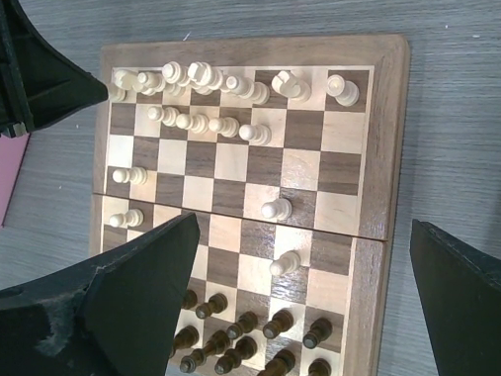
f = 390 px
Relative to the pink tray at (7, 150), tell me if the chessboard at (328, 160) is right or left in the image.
right
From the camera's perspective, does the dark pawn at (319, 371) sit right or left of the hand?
right
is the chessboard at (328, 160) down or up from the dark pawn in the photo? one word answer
up
